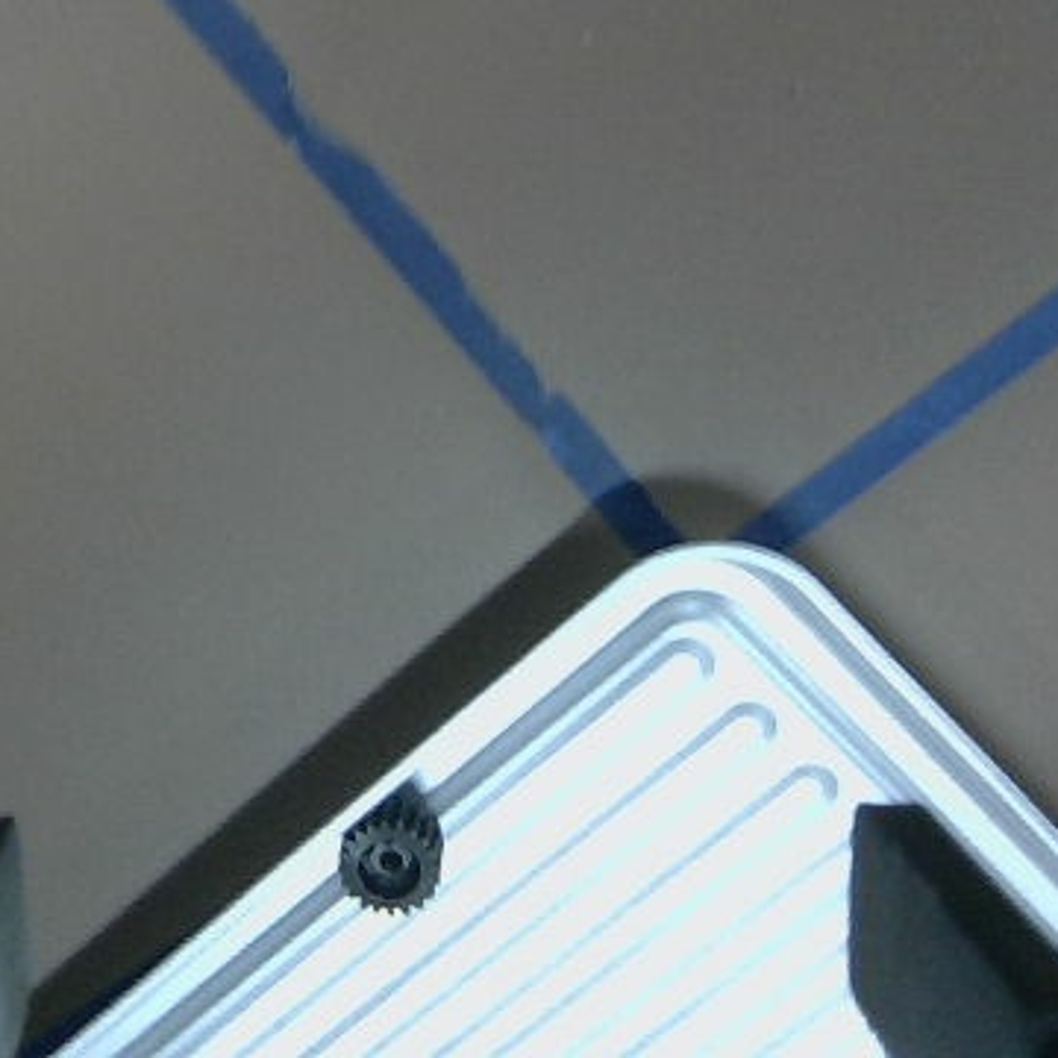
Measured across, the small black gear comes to 24 mm.
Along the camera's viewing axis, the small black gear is 289 mm out.
